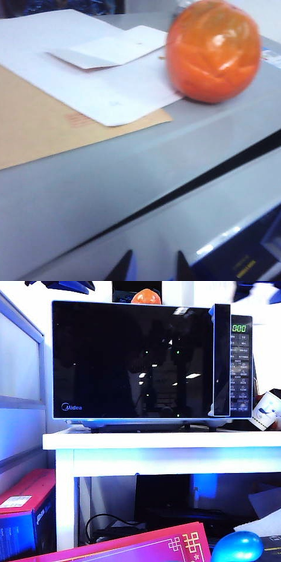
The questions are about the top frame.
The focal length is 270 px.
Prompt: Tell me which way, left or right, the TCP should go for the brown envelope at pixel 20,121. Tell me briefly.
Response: To line up with the brown envelope at pixel 20,121, the gripper must shift left.

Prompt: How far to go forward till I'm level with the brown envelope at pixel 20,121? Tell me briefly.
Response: The approach-axis offset between the TCP and the brown envelope at pixel 20,121 is 9.0 cm.

